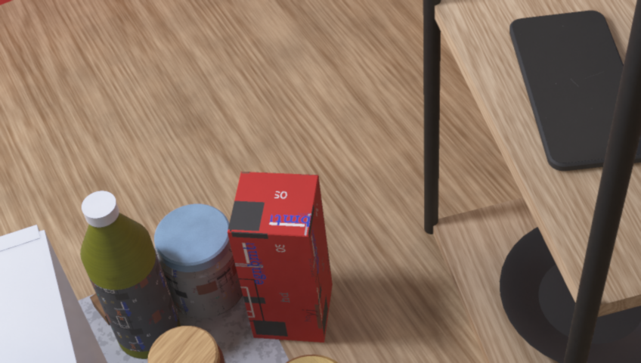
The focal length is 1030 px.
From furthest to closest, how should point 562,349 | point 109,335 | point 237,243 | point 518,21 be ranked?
point 109,335
point 562,349
point 237,243
point 518,21

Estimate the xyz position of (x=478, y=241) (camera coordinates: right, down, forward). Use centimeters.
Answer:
(16.5, 6.3, 108.0)

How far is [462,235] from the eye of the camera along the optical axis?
3.565 ft

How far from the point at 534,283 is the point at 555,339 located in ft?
0.22

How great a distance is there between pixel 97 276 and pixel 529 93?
417 mm

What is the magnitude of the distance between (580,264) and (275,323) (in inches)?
15.82

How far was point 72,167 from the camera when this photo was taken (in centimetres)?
121.2

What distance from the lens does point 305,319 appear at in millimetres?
1001

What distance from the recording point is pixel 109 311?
977mm

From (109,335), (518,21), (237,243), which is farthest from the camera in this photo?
(109,335)

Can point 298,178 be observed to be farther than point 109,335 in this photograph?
No

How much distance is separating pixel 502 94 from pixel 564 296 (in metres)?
0.31

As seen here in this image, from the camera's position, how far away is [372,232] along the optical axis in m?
1.12

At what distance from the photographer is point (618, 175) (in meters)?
0.55

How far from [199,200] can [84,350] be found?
0.55 m

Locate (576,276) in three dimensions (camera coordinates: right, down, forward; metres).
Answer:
(0.169, 0.063, 0.681)

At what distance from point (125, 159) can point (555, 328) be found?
0.53 m

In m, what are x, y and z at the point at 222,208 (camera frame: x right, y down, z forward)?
(-0.110, 0.030, 1.155)

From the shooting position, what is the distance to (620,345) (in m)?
0.98

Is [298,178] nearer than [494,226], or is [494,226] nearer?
[298,178]

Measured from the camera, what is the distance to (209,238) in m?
1.00

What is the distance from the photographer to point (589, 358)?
3.176 ft

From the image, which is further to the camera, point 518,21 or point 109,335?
point 109,335
